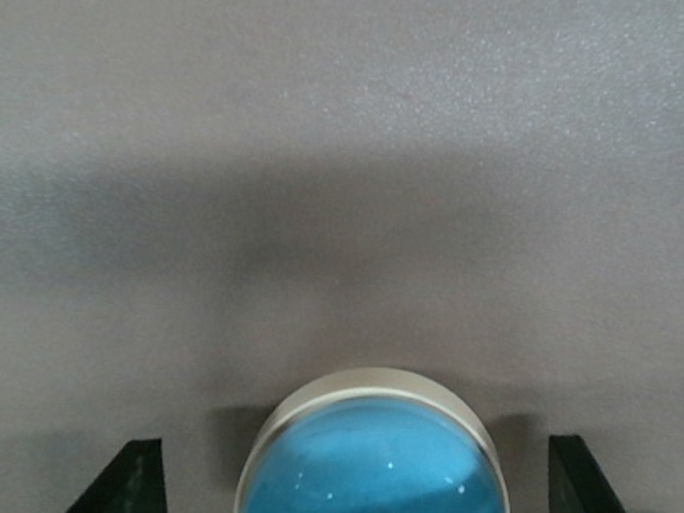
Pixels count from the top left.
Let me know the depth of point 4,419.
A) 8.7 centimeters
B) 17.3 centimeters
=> B) 17.3 centimeters
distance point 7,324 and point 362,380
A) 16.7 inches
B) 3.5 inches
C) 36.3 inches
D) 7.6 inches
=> B) 3.5 inches
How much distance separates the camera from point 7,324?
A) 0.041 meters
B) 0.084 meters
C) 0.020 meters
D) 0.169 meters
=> D) 0.169 meters
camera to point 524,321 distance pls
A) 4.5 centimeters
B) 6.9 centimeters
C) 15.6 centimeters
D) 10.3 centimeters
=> C) 15.6 centimeters
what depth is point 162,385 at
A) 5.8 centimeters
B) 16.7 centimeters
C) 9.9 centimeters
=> B) 16.7 centimeters
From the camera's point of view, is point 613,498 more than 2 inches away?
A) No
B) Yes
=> B) Yes
